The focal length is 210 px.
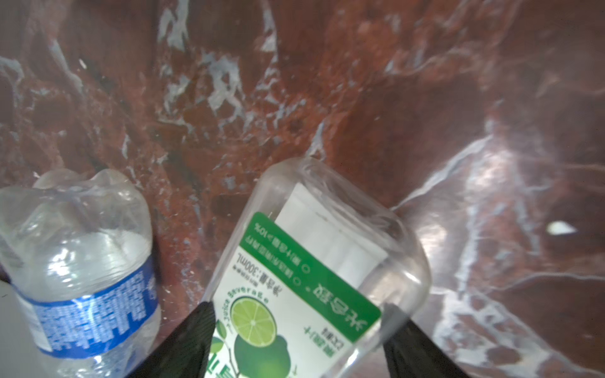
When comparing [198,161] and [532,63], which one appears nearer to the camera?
[532,63]

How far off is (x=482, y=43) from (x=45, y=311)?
21.5 centimetres

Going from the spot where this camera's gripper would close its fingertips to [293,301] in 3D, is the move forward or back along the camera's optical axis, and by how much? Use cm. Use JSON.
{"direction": "back", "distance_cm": 1.7}

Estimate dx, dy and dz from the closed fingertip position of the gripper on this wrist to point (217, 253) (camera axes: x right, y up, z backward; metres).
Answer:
(-0.048, 0.013, -0.041)

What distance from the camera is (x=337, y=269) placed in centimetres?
7.2

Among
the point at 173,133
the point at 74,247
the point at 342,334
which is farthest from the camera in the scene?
the point at 173,133

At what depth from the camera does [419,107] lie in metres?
0.087

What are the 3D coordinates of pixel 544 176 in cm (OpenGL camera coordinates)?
(9.7, 0.5, -8.2)

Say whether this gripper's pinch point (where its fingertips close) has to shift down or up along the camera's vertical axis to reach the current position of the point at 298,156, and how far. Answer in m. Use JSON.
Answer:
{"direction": "up", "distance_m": 0.066}

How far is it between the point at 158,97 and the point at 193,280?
11.1 centimetres

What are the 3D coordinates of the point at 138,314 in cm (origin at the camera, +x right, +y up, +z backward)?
(-9.5, -7.0, -12.9)

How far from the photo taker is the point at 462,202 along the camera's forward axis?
0.092 m

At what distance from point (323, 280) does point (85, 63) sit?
6.78 inches

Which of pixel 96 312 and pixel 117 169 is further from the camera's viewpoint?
pixel 117 169

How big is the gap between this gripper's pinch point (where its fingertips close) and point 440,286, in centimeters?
7.3

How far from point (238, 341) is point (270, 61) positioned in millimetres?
116

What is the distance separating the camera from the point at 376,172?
98 millimetres

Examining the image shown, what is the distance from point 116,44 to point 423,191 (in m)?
0.173

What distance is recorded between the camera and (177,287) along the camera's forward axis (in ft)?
0.502

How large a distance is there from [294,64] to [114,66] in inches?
4.12

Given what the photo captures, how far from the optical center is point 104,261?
0.344ft

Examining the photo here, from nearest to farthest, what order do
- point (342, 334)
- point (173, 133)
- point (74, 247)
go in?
1. point (342, 334)
2. point (74, 247)
3. point (173, 133)

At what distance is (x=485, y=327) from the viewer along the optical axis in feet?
0.340

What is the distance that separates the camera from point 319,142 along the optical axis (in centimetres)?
10.1

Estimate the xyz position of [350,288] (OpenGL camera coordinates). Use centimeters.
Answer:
(1.9, -3.1, -7.2)

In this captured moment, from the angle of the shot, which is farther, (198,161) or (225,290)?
(198,161)

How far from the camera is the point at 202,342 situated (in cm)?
8.2
